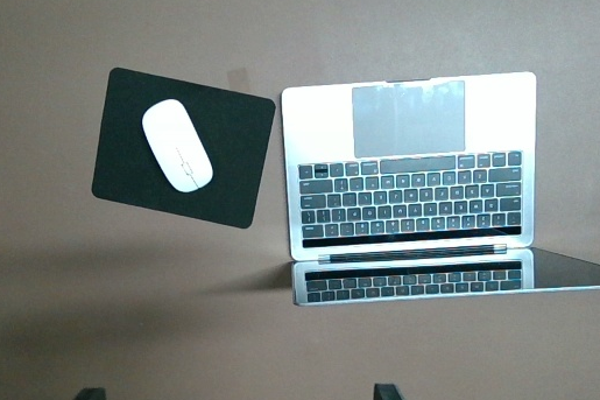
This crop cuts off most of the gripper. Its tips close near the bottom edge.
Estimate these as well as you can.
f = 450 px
The off-center distance of the silver-grey laptop at pixel (407, 162) from the gripper centerline is 17.5 cm right.
In the gripper's forward direction, the gap from the tips to the silver-grey laptop at pixel (407, 162) measures 39.5 cm.
